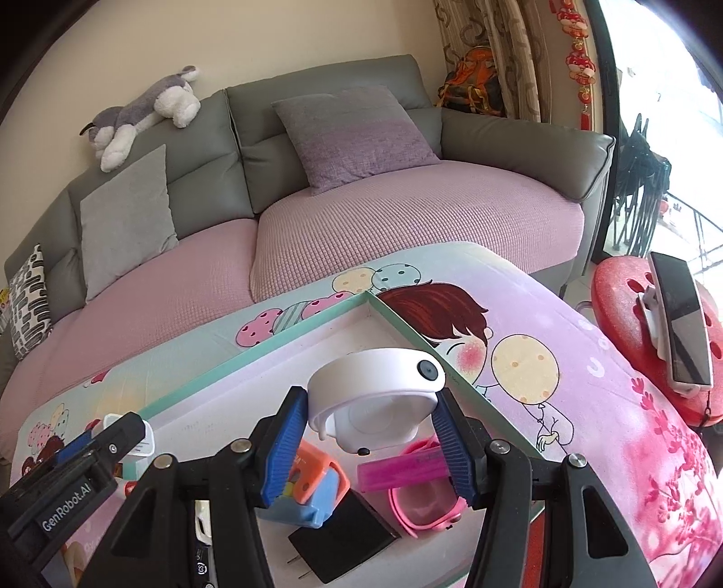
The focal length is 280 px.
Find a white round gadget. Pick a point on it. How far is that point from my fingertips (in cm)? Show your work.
Where the fingertips would meet: pixel (368, 396), depth ≈ 12.9 cm
White round gadget: pixel (362, 391), depth ≈ 9.6 cm
Forward = object depth - fingertip depth = 9.6 - 12.9 = -3.3 cm
Right of the fingertips ≈ -0.3 cm
Down from the fingertips ≈ -1.1 cm
Straight-line distance = √(forward² + right² + down²) = √((-3.3)² + (-0.3)² + (-1.1)²) = 3.5 cm
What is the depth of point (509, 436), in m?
0.147
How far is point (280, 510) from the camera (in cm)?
12.2
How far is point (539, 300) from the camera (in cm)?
25.0
